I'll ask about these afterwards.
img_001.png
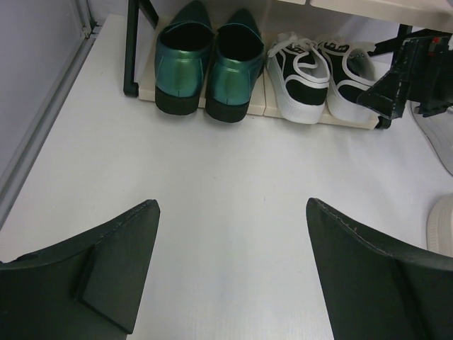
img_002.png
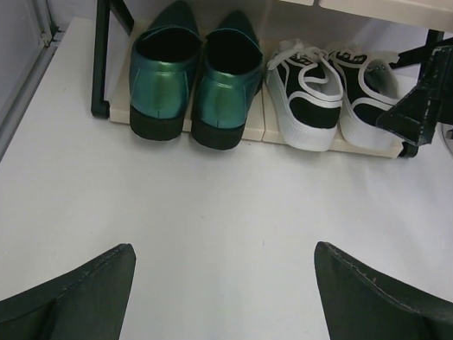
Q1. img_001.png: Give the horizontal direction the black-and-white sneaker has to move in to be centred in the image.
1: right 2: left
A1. 2

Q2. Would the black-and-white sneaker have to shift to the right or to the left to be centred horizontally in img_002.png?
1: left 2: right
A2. 1

